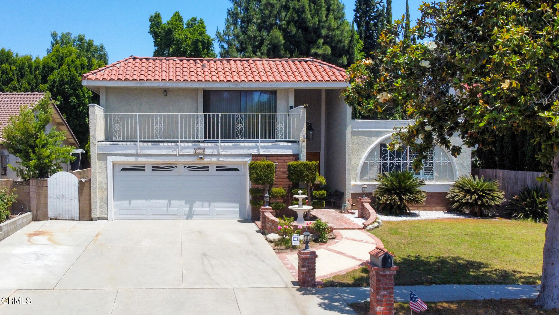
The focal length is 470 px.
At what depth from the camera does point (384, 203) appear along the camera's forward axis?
16.0m

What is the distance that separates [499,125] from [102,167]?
11.9 metres

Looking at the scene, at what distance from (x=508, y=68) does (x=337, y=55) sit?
22.0 metres

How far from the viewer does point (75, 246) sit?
1147 cm

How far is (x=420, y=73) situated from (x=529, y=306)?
14.6ft

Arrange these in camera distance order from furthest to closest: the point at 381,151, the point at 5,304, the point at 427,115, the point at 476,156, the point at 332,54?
the point at 332,54 > the point at 476,156 > the point at 381,151 > the point at 427,115 > the point at 5,304

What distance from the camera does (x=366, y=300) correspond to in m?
8.14

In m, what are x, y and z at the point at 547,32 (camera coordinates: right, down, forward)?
(3.97, -1.85, 6.95)

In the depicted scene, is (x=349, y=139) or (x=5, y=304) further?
(x=349, y=139)

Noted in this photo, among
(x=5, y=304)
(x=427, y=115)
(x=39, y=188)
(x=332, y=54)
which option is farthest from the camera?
(x=332, y=54)

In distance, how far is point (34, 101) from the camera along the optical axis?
68.0 feet

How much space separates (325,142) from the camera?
1905 cm

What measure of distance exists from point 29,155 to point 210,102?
590cm

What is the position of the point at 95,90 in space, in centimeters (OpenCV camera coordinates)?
(-635, -232, 1620)

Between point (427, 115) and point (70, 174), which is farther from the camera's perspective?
point (70, 174)

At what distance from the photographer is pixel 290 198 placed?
49.8 ft

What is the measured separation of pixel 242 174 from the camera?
1548 cm

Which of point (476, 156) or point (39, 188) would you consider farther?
point (476, 156)

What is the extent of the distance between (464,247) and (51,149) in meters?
12.3

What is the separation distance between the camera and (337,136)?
17.6 meters

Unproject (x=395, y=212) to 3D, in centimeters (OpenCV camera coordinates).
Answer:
(397, 188, 1606)

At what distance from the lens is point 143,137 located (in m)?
15.9

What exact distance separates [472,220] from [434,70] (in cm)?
879
